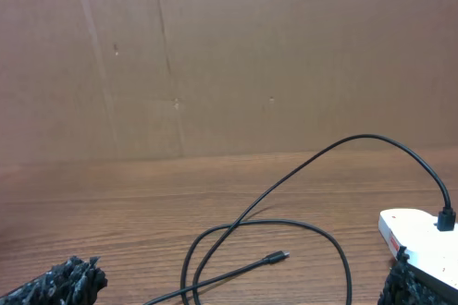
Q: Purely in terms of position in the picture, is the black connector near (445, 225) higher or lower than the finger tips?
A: Higher.
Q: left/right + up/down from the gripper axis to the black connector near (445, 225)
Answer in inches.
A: Right 7.6 inches, down 3.9 inches.
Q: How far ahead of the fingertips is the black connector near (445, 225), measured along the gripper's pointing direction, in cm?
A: 16.6 centimeters.
